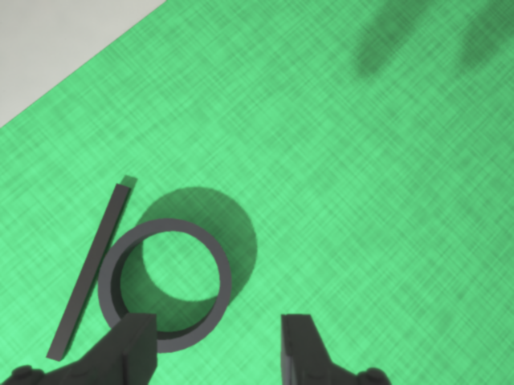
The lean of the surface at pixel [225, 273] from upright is 90°.
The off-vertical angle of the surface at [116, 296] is 0°.
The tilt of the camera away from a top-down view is 10°.
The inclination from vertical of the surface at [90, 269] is 90°.
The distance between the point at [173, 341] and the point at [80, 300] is 7.7 cm.
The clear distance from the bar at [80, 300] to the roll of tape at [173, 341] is 0.7 cm.
